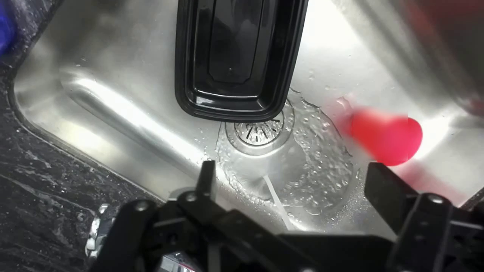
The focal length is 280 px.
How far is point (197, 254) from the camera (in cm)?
11.3
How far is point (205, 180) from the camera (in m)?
0.13
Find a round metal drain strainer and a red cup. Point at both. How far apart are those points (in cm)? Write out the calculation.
Round metal drain strainer: at (256, 138), depth ≈ 45.5 cm
Red cup: at (387, 133), depth ≈ 39.0 cm
Difference in the image plane ≈ 18.1 cm
Depth difference = 45.5 − 39.0 = 6.5 cm
Distance = √(difference in the image plane² + depth difference²) = √(18.1² + 6.5²) = 19.2 cm
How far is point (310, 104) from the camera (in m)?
0.45
